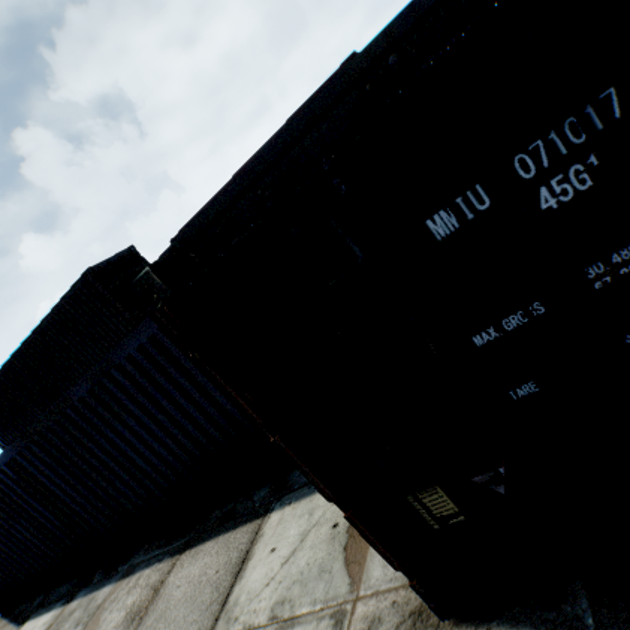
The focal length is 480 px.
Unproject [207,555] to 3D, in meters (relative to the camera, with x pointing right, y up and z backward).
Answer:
(-1.52, -3.45, -6.64)

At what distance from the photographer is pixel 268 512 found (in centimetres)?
642

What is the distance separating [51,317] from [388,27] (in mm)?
19200

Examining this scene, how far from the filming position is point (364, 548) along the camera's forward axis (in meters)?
4.39

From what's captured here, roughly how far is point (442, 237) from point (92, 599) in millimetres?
9626

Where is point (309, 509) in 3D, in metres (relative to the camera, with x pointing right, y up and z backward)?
(-0.06, -2.41, -5.72)

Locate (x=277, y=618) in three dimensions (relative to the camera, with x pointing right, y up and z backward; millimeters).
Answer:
(-352, -2934, -4416)

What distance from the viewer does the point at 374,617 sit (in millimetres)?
3605

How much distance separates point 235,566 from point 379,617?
111 inches

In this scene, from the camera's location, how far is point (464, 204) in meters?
2.03

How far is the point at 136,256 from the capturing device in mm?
18764

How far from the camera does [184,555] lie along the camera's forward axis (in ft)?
23.6

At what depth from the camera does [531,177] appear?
1.92 metres

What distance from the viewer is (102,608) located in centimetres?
780

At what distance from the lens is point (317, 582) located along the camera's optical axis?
14.6 ft
